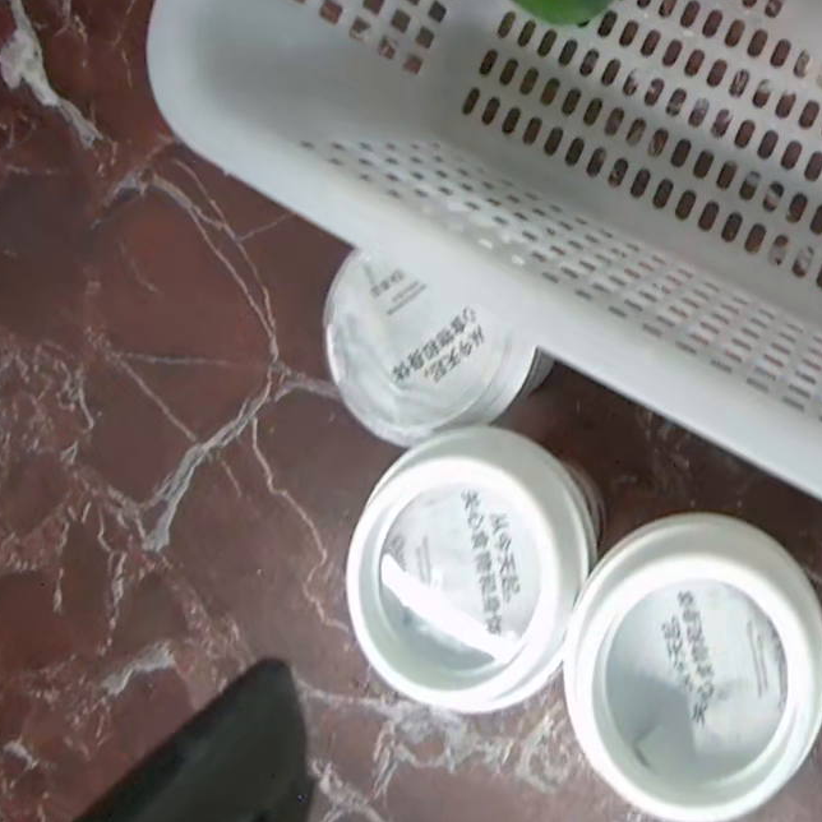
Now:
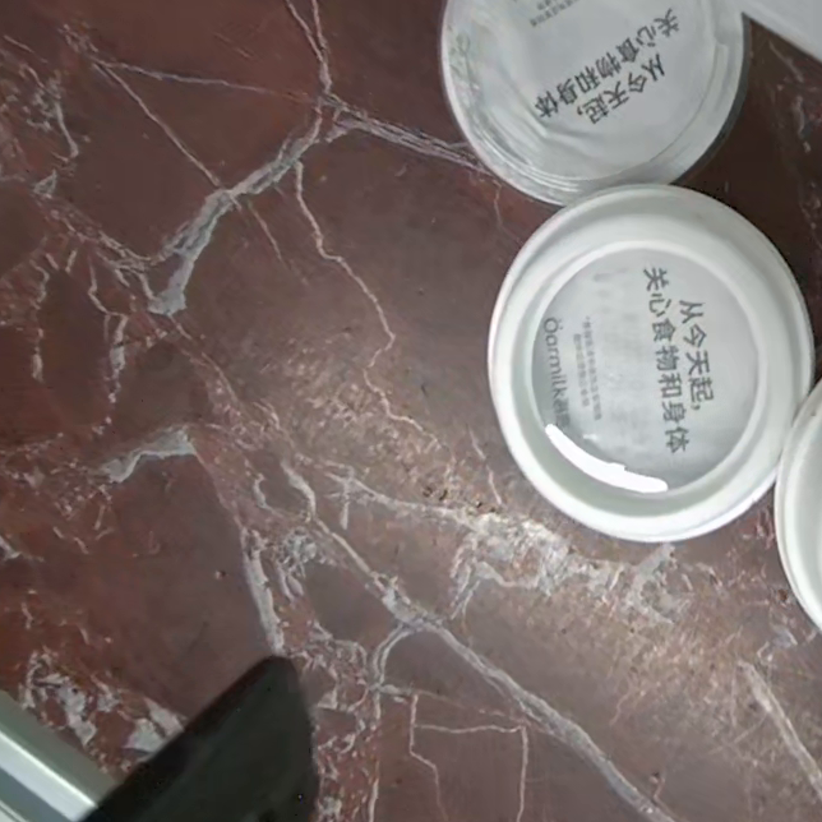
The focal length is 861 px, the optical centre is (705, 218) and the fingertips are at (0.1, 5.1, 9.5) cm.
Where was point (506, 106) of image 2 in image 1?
[371, 375]
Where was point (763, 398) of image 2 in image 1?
[548, 589]
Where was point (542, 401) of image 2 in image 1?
[388, 602]
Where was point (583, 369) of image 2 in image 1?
[423, 575]
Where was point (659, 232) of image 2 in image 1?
[467, 466]
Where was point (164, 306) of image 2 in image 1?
[153, 543]
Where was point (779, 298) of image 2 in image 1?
[556, 509]
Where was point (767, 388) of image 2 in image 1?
[551, 580]
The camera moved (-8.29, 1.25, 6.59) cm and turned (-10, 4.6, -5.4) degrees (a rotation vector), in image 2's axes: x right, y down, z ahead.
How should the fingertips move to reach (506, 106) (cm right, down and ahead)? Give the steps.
In image 1: (371, 375)
Lens distortion: small
With the camera's turn undone = (371, 375) rotated by (10, -4.6, 5.4) degrees = (287, 190)
Parallax in x = 287 − 506 = -219 px
Pixels from centre = 287 − 705 = -418 px
Depth = (focal length × move right − pixels from centre × move ahead) / parallax = (861 × (-8.29) − (-418) × 6.59) / (-219) = (-7137.69 − (-2754.62)) / (-219) = -4383.07 / (-219) = 20.0 cm
Right of the camera ≈ -4.6 cm
Down from the camera ≈ -2.4 cm
Offset = (right, down, depth) − fingertips = (-4.6, -2.4, 20.0) − (0.1, 5.1, 9.5) = (-4.7, -7.5, 10.5) cm
Between the fingers? no
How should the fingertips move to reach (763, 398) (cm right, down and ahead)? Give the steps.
In image 1: (548, 589)
Lens distortion: small
With the camera's turn undone = (548, 589) rotated by (10, -4.6, 5.4) degrees = (460, 408)
Parallax in x = 460 − 763 = -303 px
Pixels from centre = 460 − 705 = -245 px
Depth = (focal length × move right − pixels from centre × move ahead) / parallax = (861 × (-8.29) − (-245) × 6.59) / (-303) = (-7137.69 − (-1614.55)) / (-303) = -5523.14 / (-303) = 18.2 cm
Right of the camera ≈ 1.2 cm
Down from the camera ≈ 3.6 cm
Offset = (right, down, depth) − fingertips = (1.2, 3.6, 18.2) − (0.1, 5.1, 9.5) = (1.1, -1.5, 8.7) cm
Between the fingers? no
